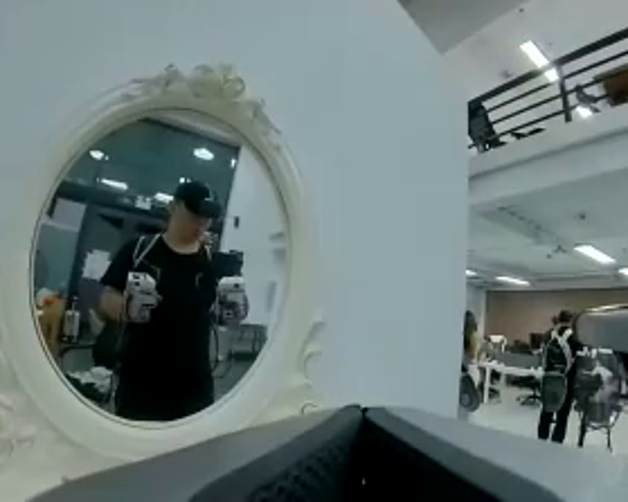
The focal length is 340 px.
the surface at 354,61 distance from lens - 0.82 meters.
camera-to-surface at 577,88 distance - 2.49 meters.
more distant of the surface at 455,280 / the surface at 133,48 - The surface at 455,280.
the surface at 158,64 camera depth - 0.56 meters.
distance from camera to the surface at 154,251 - 0.58 meters.
sensor-to-surface at 554,129 distance - 2.46 meters.
